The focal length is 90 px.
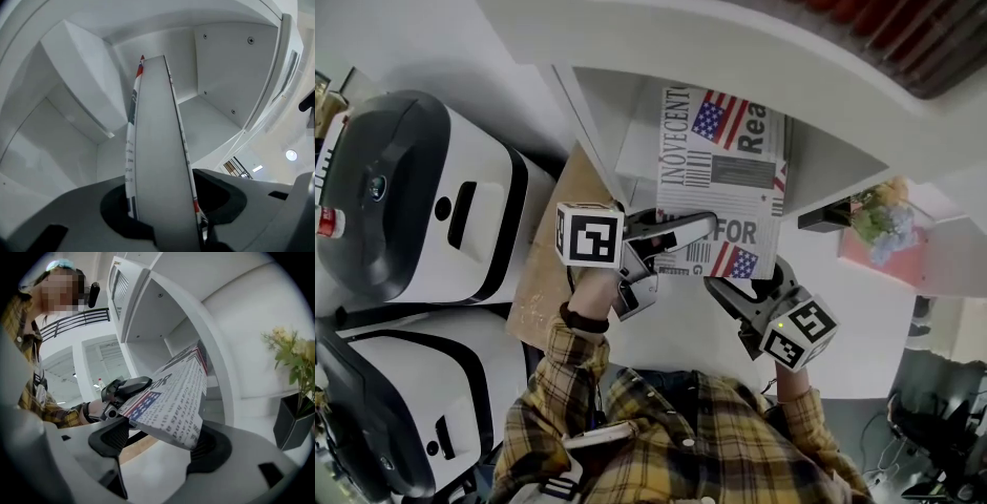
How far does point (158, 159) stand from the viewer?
6.5cm

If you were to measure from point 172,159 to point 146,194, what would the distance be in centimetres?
3.1

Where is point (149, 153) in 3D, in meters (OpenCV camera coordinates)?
(-0.006, 0.021, 0.068)

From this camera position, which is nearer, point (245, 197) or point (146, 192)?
point (245, 197)

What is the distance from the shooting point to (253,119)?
158mm

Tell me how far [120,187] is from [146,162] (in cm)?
2.7

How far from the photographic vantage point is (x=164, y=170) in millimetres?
60

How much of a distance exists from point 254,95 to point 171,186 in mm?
246

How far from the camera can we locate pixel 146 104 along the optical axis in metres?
0.09

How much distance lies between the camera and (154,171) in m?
0.06

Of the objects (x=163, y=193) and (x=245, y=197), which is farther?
(x=163, y=193)

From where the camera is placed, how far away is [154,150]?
6.9 centimetres

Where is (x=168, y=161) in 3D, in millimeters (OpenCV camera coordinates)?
(8, 26, 63)

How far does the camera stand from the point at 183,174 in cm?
5.6

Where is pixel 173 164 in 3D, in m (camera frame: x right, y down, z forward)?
(0.011, 0.028, 0.061)

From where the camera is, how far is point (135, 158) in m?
0.07

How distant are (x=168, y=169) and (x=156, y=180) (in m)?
0.01

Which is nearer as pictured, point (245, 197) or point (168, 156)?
point (245, 197)

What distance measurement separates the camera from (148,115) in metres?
0.09

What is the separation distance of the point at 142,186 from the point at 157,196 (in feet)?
0.04
